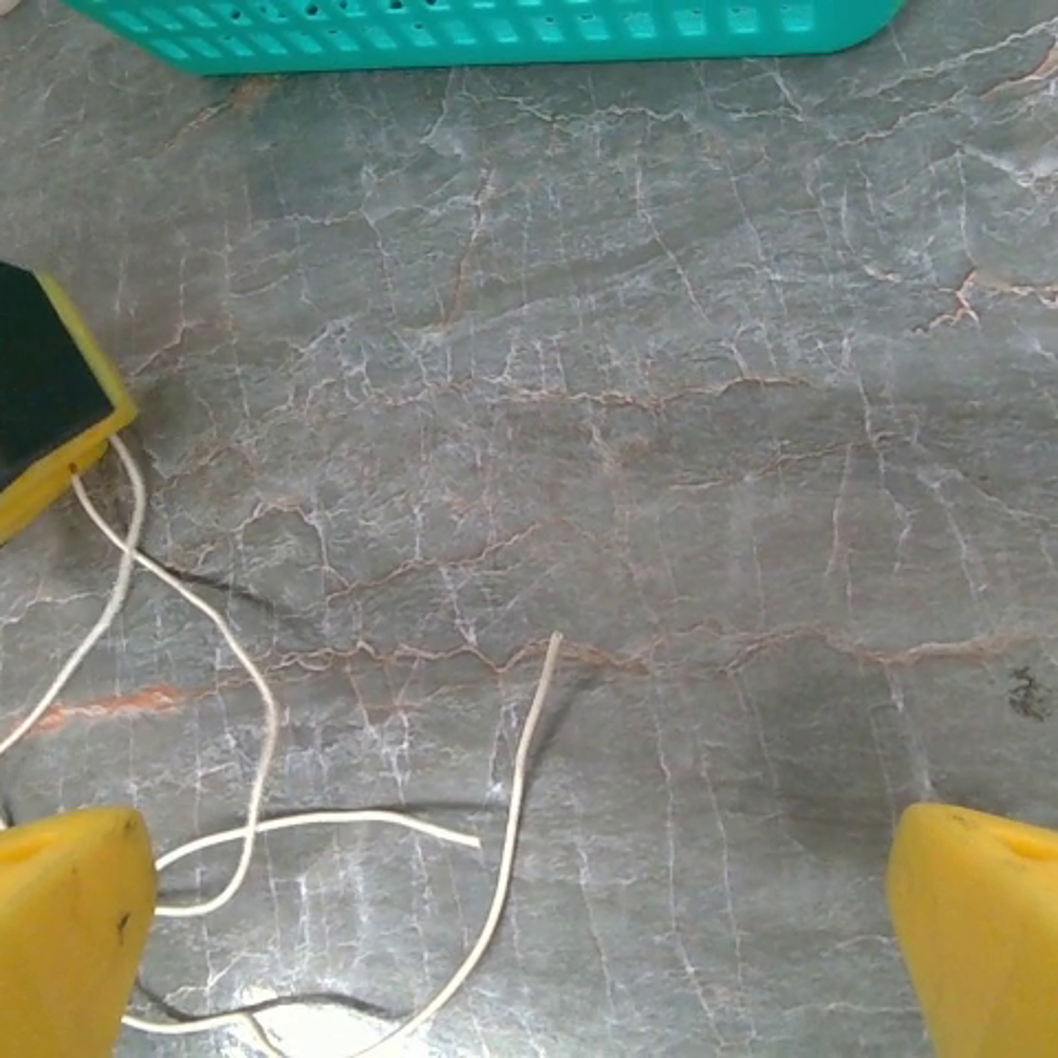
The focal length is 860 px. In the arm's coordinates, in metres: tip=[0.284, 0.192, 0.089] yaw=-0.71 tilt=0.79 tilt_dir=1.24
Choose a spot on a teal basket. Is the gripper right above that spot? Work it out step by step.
Teal basket: pixel (254, 45)
Spot straight below the gripper: (657, 807)
Error right in the image ≈ -0.088 m
Error up in the image ≈ 0.181 m
Image right, in the arm's axes = (cos(yaw), sin(yaw)) = (cos(-0.71), sin(-0.71)) = (0.758, -0.652)
Image up, in the arm's axes = (-sin(yaw), cos(yaw)) = (0.652, 0.758)
Move = error right * image right + error up * image up = -0.088 * (0.758, -0.652) + 0.181 * (0.652, 0.758) = (0.051, 0.195) m
New position = tip + move = (0.284, 0.192) + (0.051, 0.195) = (0.335, 0.387) m
Distance to move = sqrt(0.051^2 + 0.195^2) = 0.202 m
Lined up (within 0.02 m)? 0.202 >= 0.02, so no
